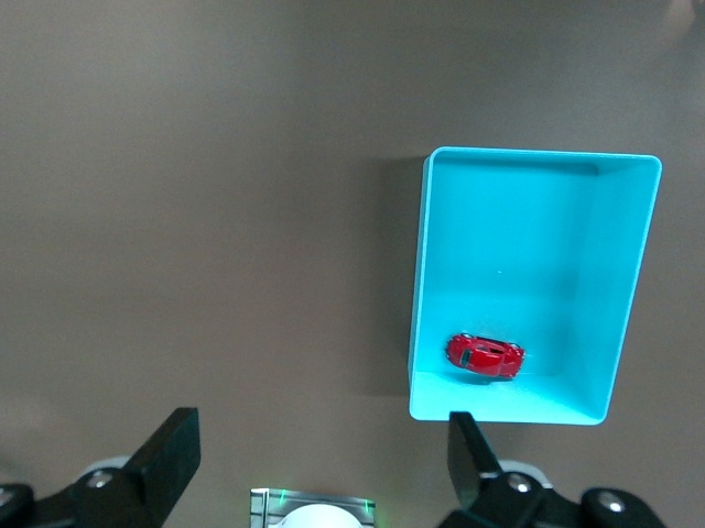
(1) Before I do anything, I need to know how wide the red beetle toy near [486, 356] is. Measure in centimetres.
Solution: 4.6 centimetres.
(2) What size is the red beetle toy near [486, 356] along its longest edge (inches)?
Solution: 3.9 inches.
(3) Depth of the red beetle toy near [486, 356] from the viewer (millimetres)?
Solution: 549 millimetres.
